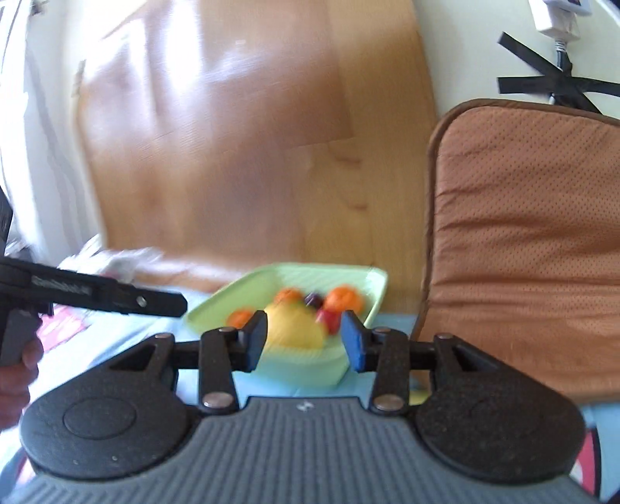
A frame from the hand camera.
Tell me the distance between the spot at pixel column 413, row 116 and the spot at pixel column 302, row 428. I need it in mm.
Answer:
290 mm
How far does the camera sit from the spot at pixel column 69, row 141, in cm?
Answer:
57.1 cm
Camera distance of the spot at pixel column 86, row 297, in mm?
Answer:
120 mm
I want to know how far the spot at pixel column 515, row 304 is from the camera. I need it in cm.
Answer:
24.8 cm
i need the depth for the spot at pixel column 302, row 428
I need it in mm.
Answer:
48 mm
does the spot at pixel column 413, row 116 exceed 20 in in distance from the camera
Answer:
No
